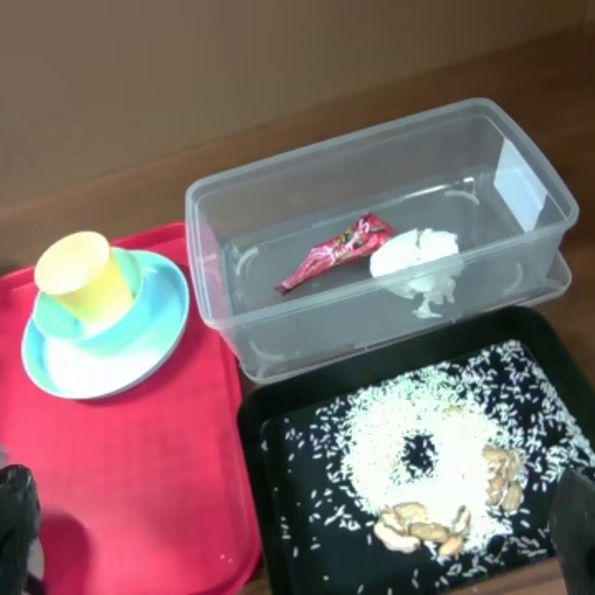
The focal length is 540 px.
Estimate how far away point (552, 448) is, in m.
0.414
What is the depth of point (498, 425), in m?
0.432
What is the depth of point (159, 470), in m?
0.468
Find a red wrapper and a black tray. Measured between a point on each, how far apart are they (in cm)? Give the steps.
Red wrapper: at (371, 232), depth ~ 55.6 cm
Black tray: at (455, 341), depth ~ 46.7 cm
Gap across the image ~ 12.2 cm
Depth gap = 55.6 - 46.7 = 8.9 cm
Distance = sqrt(gap across the image**2 + depth gap**2) = sqrt(12.2**2 + 8.9**2) = 15.1 cm
